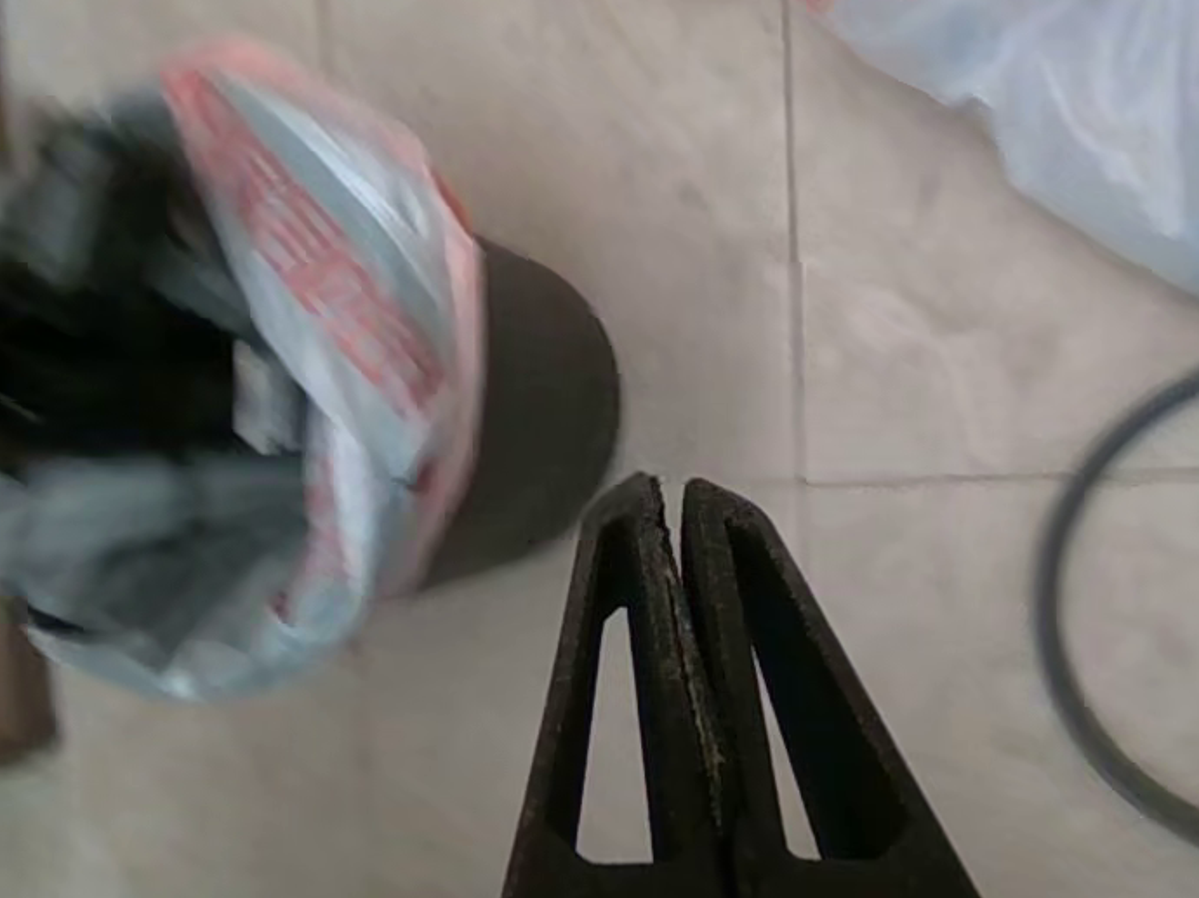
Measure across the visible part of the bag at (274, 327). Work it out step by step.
Real size ~ 26.2 cm
Opposite edges: (102, 674), (379, 117)
Size in pixels = sqrt((379 - 102)**2 + (674 - 117)**2) = 622 px
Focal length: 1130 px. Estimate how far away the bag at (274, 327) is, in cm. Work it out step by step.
Distance = focal length * real size / size in pixels = 1130 * 26.2 / 622 = 47.6 cm
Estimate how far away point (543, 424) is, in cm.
58.4
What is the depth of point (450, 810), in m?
0.737
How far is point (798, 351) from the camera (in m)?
0.609
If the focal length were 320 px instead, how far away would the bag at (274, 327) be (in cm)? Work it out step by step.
Distance = focal length * real size / size in pixels = 320 * 26.2 / 622 = 13.5 cm
